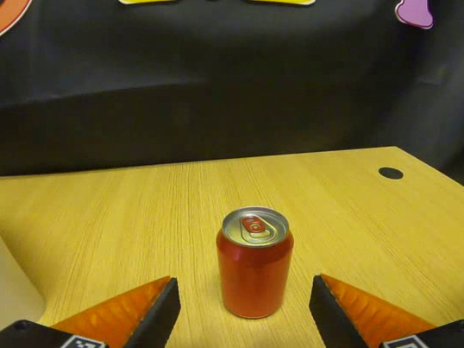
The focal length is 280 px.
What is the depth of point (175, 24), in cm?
38.4
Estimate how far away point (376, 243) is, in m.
0.337
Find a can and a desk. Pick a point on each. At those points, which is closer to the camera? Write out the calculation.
Can: at (255, 262), depth ≈ 18.8 cm
Desk: at (443, 235), depth ≈ 33.9 cm
Comparison: 18.8 < 33.9
Closer to the camera: can
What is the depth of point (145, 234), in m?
0.341
